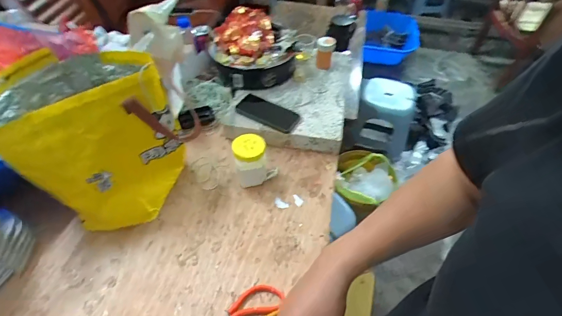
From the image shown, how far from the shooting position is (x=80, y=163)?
2.140 feet

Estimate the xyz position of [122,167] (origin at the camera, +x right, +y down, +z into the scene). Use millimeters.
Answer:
(-314, 19, 697)

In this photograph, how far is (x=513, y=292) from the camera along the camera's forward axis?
198 millimetres

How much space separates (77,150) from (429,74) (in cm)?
211.9

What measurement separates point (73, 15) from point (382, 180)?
169.8cm

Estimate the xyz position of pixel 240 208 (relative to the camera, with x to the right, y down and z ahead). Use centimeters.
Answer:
(-9.1, 11.2, 78.0)

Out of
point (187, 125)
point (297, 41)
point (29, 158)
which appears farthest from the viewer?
point (297, 41)

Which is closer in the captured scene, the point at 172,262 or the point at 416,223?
the point at 416,223

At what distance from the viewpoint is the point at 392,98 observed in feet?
5.815

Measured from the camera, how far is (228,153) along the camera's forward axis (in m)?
0.896

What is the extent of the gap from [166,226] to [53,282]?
0.226 meters

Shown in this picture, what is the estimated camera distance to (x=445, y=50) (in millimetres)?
2465

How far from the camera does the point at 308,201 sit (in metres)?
0.812

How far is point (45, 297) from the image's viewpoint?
66.7 cm

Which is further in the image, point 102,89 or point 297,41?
point 297,41

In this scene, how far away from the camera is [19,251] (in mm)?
664

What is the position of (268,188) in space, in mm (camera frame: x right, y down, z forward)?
(-30, 71, 829)

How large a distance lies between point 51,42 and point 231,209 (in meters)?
0.550

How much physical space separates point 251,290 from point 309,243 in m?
0.152

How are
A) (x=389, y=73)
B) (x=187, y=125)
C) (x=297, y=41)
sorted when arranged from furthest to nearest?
(x=389, y=73)
(x=297, y=41)
(x=187, y=125)

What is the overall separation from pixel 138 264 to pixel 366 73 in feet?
4.746

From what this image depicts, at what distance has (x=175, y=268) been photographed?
0.692 metres
